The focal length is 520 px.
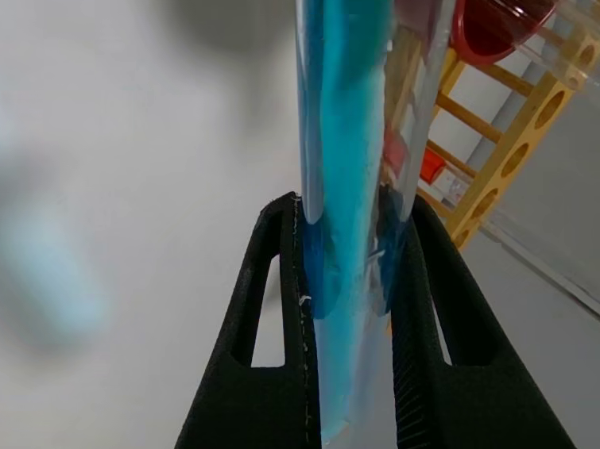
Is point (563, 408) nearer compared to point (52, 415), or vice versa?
point (52, 415)

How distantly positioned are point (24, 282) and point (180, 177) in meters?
0.079

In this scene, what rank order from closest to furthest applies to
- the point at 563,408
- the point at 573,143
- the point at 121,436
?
the point at 121,436
the point at 573,143
the point at 563,408

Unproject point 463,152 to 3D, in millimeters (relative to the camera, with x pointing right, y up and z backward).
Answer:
(149, 66, -473)

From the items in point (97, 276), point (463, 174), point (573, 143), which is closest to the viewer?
point (97, 276)

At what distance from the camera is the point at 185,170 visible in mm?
237

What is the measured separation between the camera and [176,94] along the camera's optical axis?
20.6cm

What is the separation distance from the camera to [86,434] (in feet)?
1.070

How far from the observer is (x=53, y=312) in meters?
0.235

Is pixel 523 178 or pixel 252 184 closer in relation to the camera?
pixel 252 184

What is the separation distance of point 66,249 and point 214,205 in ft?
0.255

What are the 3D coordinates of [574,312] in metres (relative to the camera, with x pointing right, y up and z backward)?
(0.242, -0.078, -0.453)

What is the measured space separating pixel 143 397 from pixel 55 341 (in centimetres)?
11.8

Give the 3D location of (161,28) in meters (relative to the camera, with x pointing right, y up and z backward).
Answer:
(-0.049, 0.069, -0.184)

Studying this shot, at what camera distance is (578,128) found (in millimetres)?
435

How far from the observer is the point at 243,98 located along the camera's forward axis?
0.771ft

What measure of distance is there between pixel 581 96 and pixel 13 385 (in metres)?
0.456

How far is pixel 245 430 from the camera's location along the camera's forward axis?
8.0 centimetres

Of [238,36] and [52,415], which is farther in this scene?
[52,415]

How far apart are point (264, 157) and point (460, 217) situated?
0.366ft

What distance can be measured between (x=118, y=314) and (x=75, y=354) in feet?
0.095

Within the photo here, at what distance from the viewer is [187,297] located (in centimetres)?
30.9

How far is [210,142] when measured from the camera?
238 millimetres
